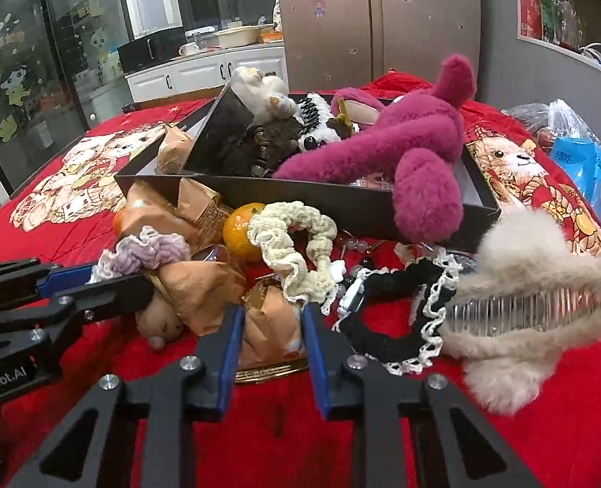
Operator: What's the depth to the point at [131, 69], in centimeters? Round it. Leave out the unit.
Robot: 144
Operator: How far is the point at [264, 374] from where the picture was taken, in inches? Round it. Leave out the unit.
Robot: 5
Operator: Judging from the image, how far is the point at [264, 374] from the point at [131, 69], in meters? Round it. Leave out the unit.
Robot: 2.29
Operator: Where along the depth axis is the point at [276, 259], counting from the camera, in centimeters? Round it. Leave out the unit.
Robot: 13
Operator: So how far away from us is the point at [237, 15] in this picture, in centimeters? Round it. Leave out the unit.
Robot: 149
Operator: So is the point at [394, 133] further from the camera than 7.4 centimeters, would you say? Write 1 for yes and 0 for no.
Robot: 1
